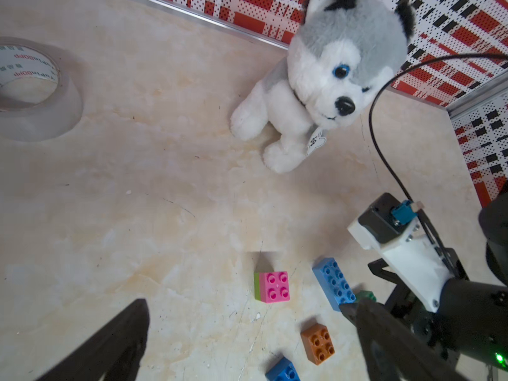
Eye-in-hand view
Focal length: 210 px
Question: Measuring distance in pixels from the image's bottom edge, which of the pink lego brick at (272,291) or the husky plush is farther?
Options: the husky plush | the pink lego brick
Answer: the husky plush

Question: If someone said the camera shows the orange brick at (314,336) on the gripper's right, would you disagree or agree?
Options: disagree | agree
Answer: agree

